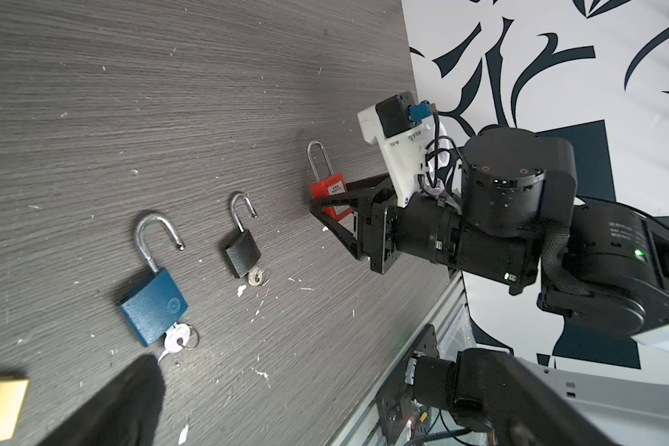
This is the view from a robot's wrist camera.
Query: If this photo were turned upside down, which would then appear higher in it: the blue lock at pixel (153, 308) or the red padlock at pixel (327, 187)?
Result: the blue lock
Query: If a printer prints this photo starting from its bottom edge, which of the red padlock at pixel (327, 187) or the blue lock at pixel (153, 308) gets printed first?
Result: the blue lock
Query: An arrow drawn on the photo from the red padlock at pixel (327, 187) to the blue lock at pixel (153, 308) points which way horizontally, left or right?
Result: left
Query: In standard pixel coordinates, does the red padlock at pixel (327, 187) have a larger x-coordinate than the blue lock at pixel (153, 308)?
Result: yes
